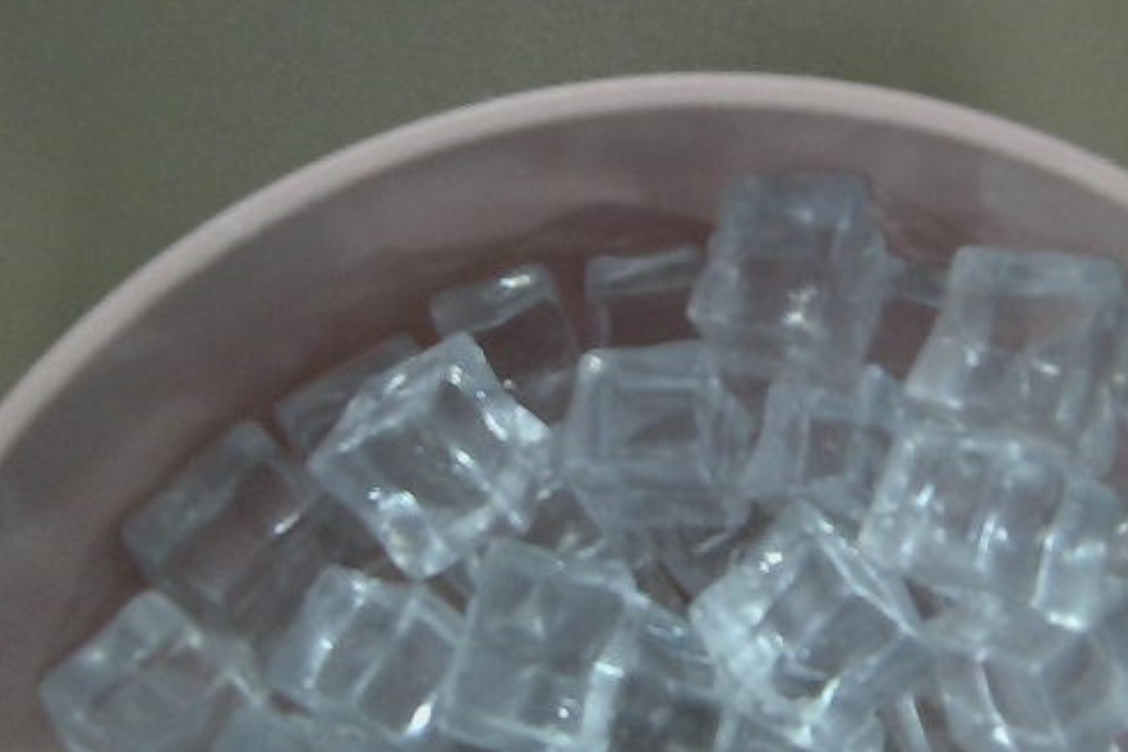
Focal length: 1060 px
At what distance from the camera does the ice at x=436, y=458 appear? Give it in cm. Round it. 16 centimetres
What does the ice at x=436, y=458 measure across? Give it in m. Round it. 0.03 metres
